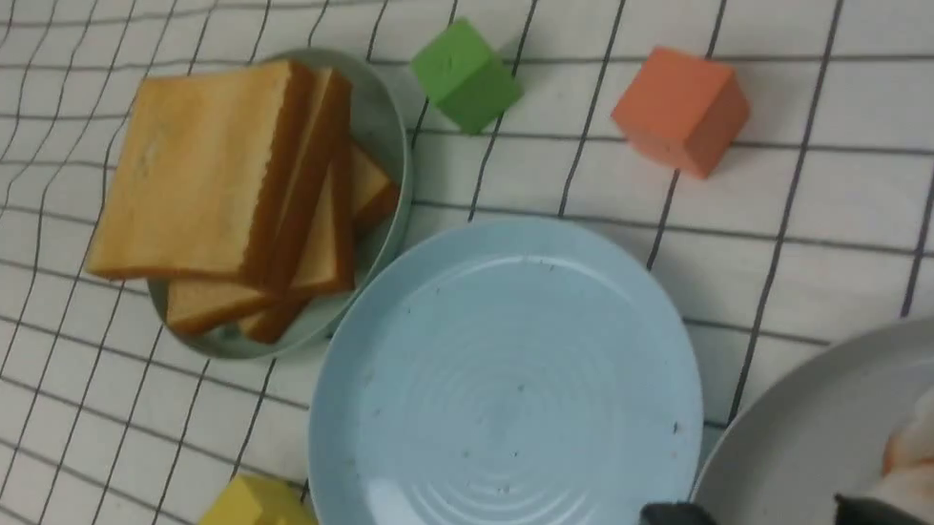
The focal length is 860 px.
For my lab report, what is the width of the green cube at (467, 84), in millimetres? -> About 47 mm, judging by the image.
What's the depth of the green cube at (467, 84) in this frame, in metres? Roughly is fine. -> 0.41 m from the camera.
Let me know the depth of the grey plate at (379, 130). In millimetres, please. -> About 460 mm.
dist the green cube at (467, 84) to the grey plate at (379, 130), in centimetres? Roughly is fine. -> Approximately 7 cm.
